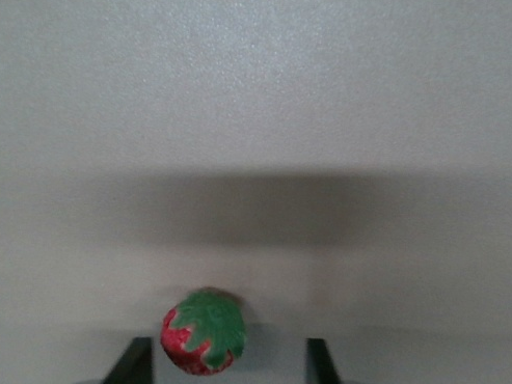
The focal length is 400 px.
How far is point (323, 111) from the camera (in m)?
0.145
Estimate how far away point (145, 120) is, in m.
0.148
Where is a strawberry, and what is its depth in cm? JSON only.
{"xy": [203, 335], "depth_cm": 14.0}
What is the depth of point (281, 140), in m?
0.147
